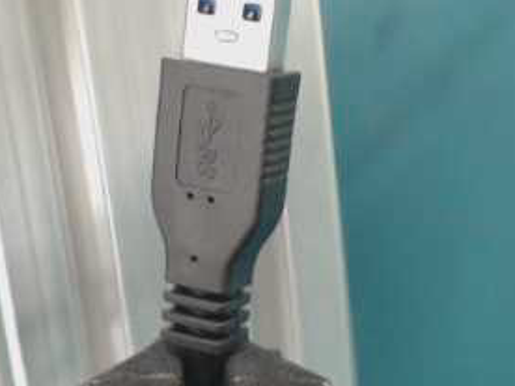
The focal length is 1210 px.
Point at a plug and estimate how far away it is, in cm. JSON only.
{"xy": [226, 99], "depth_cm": 12.6}
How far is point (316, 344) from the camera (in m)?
0.21
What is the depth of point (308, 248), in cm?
20.1
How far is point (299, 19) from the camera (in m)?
0.19
